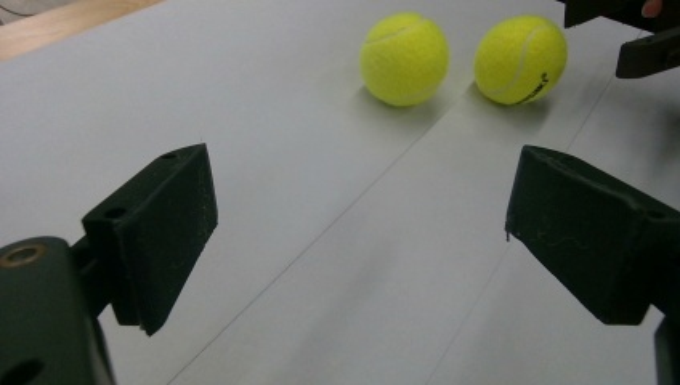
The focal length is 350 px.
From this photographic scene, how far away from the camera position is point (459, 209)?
23.0 cm

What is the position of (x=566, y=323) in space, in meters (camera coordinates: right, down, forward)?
(0.125, 0.072, 0.189)

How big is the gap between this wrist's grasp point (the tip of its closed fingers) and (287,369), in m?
0.110

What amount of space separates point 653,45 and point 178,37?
35.6 centimetres

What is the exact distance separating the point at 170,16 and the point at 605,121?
0.411m

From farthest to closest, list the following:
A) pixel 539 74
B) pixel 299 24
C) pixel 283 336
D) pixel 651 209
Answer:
pixel 299 24
pixel 539 74
pixel 283 336
pixel 651 209

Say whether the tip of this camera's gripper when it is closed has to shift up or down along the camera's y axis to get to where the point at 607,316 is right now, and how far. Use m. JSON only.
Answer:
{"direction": "down", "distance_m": 0.029}

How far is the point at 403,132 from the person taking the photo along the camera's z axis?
26.8 cm

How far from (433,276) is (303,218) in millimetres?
84

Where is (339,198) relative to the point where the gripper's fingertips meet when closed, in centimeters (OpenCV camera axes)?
(-0.5, 0.8, 12.0)

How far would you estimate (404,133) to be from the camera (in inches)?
10.54

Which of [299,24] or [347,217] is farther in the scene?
[299,24]

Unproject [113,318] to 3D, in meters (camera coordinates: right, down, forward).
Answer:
(-0.113, 0.063, 0.172)

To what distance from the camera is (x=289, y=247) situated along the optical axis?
203mm

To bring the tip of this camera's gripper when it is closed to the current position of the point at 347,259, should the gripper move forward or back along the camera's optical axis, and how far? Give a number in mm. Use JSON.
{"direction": "forward", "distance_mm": 94}

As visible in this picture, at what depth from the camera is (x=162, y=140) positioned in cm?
24.5

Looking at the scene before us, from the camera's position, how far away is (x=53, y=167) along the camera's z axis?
223 mm

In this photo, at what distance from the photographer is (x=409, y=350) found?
175 mm

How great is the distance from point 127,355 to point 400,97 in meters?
0.226

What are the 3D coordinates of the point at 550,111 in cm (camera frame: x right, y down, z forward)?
(18.1, -7.0, 29.7)

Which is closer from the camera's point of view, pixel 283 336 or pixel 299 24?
pixel 283 336

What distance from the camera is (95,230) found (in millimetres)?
62

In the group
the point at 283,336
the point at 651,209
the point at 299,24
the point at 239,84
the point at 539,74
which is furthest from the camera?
the point at 299,24

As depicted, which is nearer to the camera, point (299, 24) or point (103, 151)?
point (103, 151)

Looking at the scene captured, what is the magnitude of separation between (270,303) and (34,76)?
0.891ft

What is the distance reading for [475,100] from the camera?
0.979 ft

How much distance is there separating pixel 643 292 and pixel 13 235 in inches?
10.72
